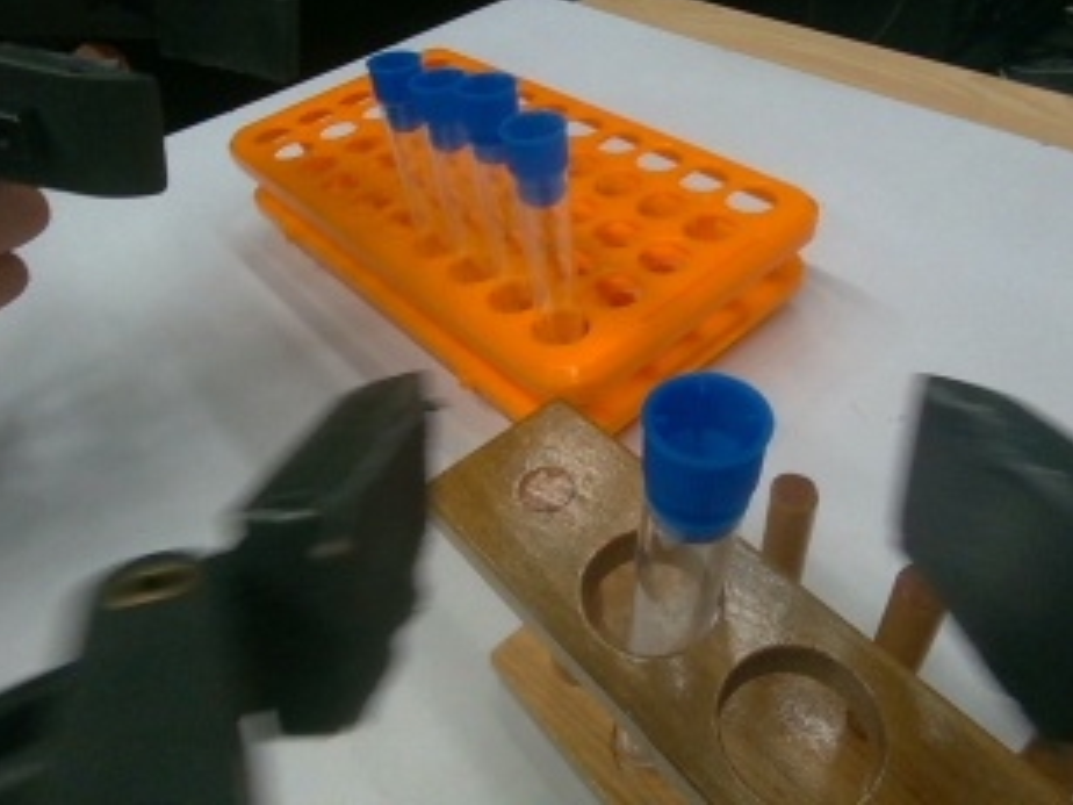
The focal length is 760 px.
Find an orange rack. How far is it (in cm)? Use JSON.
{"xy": [691, 228], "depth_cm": 26.2}
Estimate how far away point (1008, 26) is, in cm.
168.1
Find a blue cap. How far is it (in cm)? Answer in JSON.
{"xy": [708, 412], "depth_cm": 9.6}
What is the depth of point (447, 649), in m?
0.211
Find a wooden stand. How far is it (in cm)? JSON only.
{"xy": [785, 716], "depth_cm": 11.2}
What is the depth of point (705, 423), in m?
0.096
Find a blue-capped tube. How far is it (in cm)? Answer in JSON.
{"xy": [534, 134], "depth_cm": 17.8}
